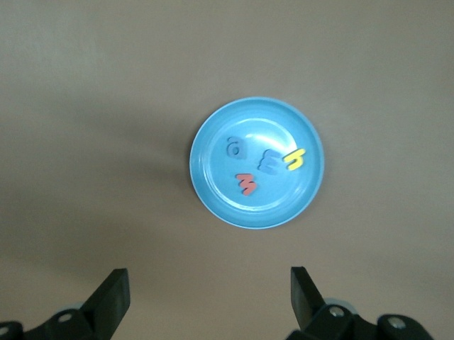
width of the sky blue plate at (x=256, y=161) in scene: 19.6 cm
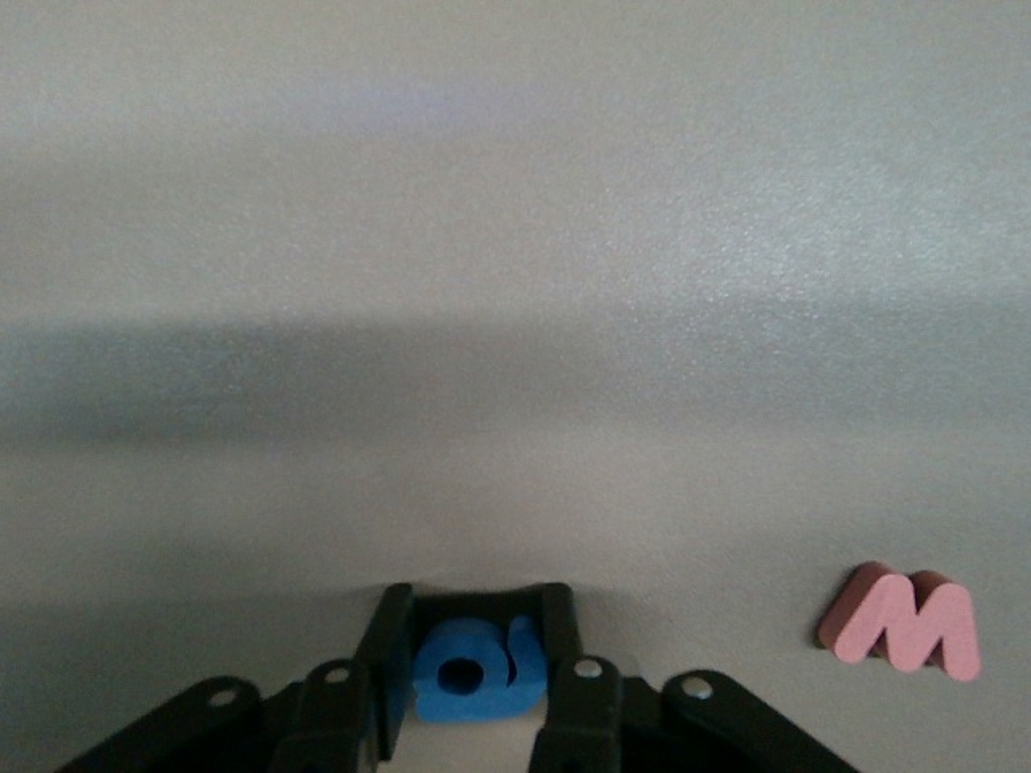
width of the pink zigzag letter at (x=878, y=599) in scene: 2.2 cm
